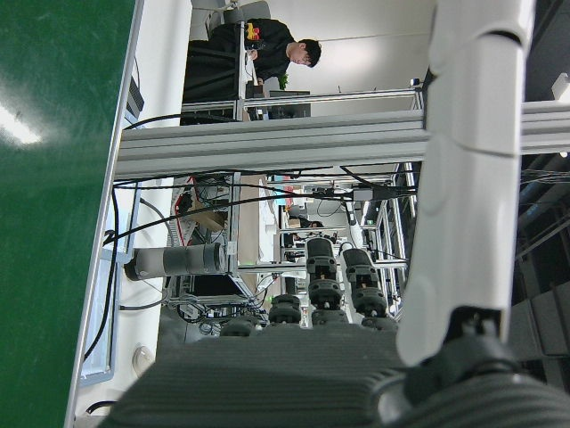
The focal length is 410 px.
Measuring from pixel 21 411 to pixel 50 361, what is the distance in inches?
1.33

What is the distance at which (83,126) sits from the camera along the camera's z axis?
1.050 feet

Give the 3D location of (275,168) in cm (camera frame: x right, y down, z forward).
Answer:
(-1.4, -6.2, 53.3)

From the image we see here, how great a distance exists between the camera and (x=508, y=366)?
7.3 centimetres

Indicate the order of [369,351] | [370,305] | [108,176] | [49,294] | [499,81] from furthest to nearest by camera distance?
[108,176] > [49,294] > [370,305] > [369,351] > [499,81]

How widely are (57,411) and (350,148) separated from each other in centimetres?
39.3

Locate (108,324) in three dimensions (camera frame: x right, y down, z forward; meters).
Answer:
(-0.351, 0.211, 0.813)

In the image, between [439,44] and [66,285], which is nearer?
[439,44]

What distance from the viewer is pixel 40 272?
26.5cm

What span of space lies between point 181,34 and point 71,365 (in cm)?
139.1

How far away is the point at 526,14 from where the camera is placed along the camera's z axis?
8.1 cm

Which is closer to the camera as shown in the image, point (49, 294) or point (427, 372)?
point (427, 372)

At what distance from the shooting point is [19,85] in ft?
0.82

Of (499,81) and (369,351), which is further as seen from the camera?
(369,351)

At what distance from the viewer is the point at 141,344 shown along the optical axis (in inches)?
39.52

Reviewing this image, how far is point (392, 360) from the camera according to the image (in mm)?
96

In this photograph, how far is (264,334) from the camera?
11.0cm

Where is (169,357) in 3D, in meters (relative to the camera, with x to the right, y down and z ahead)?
(-0.028, 0.033, 0.098)

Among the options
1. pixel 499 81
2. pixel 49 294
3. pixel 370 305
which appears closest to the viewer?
pixel 499 81

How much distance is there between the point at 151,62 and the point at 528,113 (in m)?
0.99

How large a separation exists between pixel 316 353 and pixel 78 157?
0.28 meters

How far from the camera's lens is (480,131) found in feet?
0.26
